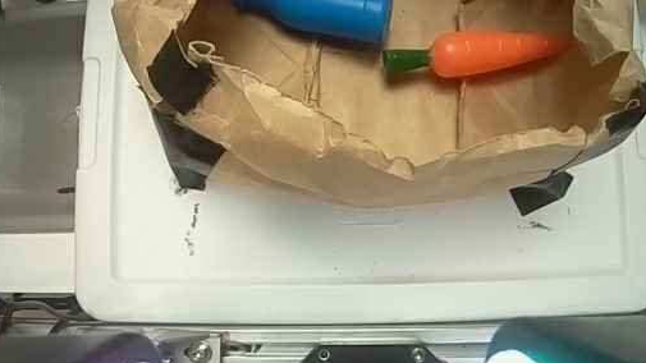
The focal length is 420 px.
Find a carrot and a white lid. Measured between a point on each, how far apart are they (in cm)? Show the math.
Carrot: at (493, 55), depth ≈ 27.1 cm
White lid: at (358, 262), depth ≈ 28.7 cm
Difference in the image plane ≈ 16.2 cm
Depth difference = 28.7 − 27.1 = 1.6 cm
Total distance = √(difference in the image plane² + depth difference²) = √(16.2² + 1.6²) = 16.3 cm
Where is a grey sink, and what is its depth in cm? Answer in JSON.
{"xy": [0, 128], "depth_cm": 37.0}
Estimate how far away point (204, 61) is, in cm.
16.5
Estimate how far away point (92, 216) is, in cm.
29.2
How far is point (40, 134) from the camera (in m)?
0.367
